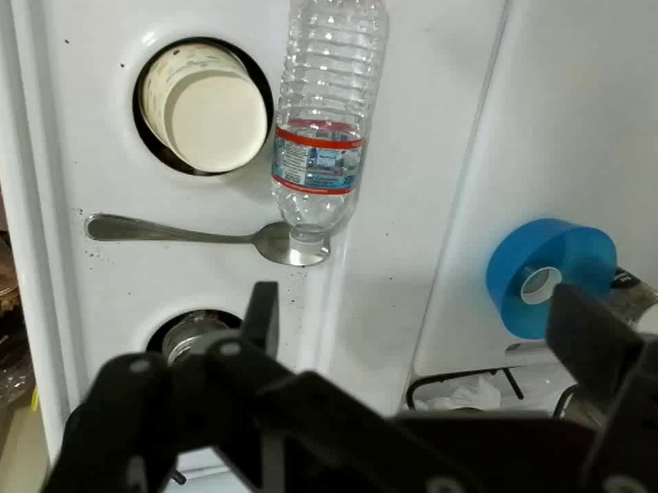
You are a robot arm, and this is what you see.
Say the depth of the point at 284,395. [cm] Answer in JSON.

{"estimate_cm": 9.1}

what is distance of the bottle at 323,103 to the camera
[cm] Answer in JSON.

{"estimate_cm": 34.6}

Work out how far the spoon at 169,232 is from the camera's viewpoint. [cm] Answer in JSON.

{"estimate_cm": 40.2}

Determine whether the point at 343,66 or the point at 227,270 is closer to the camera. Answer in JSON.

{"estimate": "point at 343,66"}

